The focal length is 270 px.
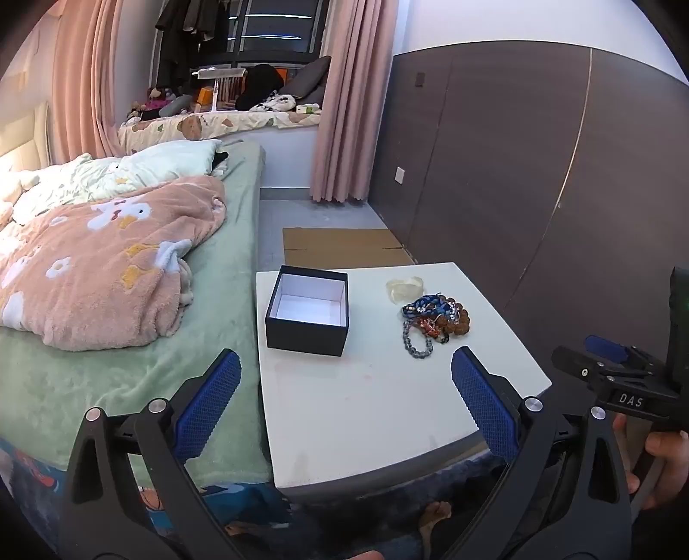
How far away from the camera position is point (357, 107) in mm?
1461

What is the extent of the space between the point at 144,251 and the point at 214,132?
153.4cm

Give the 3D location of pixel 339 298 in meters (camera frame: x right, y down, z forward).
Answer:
(-0.009, 0.037, 0.438)

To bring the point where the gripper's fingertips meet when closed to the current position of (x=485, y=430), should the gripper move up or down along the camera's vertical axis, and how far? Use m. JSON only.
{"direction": "down", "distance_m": 0.019}

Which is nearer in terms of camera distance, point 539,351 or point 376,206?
point 539,351

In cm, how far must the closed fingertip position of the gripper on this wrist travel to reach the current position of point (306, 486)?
20.7

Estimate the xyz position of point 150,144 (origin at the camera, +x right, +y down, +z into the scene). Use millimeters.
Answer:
(-1365, -930, 1310)

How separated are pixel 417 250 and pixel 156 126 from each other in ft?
6.327

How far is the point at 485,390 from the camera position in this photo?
77 millimetres

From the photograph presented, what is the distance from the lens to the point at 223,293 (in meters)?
0.423

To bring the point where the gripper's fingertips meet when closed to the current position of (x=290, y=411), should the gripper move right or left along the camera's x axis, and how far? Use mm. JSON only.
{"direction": "left", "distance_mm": 63}

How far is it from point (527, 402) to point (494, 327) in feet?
1.442

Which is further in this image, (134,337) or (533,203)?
(533,203)

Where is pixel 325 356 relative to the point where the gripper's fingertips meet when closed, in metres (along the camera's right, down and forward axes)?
(-0.025, 0.076, 0.221)

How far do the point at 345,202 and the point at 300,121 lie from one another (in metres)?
0.719

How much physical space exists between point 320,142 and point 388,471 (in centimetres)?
174.2

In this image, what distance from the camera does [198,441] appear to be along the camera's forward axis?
6.6 centimetres

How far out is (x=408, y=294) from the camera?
463 millimetres

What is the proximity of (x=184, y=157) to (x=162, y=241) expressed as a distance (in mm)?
562

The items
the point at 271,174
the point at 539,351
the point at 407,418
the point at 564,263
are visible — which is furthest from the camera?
the point at 271,174

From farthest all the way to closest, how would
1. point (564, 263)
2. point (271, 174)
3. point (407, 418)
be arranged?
1. point (271, 174)
2. point (564, 263)
3. point (407, 418)

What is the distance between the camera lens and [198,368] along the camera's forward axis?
0.297 m

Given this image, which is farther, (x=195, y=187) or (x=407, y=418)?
(x=195, y=187)

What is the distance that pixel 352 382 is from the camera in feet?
1.064

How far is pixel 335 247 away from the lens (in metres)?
1.447

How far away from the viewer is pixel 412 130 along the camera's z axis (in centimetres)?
132.7

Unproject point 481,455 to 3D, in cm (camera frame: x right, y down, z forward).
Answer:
(42.4, 55.4, 59.8)
